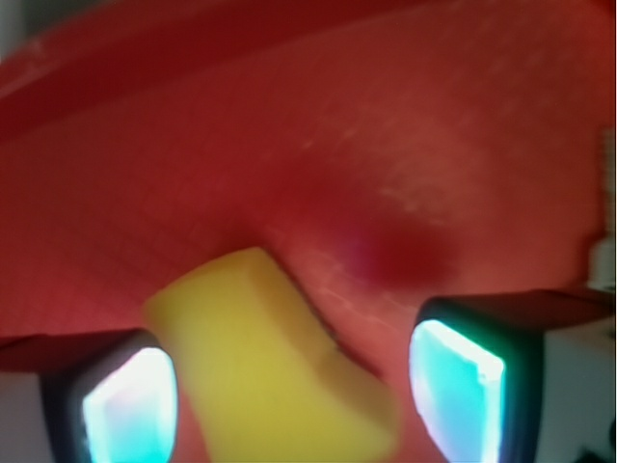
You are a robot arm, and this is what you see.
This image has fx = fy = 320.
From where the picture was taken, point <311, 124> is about 0.083m away.
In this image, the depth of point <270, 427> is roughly 0.064m.
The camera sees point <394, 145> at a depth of 0.082m.
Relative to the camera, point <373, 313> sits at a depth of 0.090m.
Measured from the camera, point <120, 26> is 0.072m away.
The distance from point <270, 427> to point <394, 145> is 0.073m.
